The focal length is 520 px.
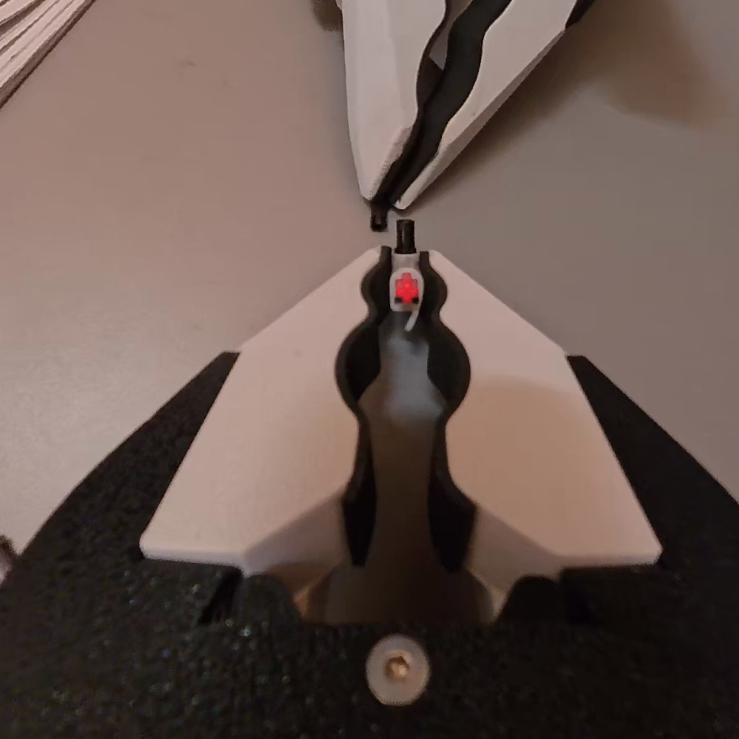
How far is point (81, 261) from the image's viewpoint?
13.7 cm

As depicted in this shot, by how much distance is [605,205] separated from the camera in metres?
0.167

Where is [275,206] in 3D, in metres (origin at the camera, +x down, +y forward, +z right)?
(-0.048, 0.148, -0.026)

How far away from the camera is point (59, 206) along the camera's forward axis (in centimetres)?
13.8

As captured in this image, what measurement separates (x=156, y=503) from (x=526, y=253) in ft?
0.422

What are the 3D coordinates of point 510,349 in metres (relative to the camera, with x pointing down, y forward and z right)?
(-0.004, 0.097, 0.027)

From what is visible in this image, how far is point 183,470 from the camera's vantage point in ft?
0.258

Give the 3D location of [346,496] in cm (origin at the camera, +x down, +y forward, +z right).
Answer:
(1.7, 7.4, -0.3)

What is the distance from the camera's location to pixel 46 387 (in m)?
0.132

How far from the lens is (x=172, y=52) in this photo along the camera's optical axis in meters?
0.148

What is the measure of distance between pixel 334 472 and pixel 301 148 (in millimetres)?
111

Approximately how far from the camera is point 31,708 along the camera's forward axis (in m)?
0.057

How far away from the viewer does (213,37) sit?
15.1cm

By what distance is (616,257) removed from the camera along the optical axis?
0.543 feet
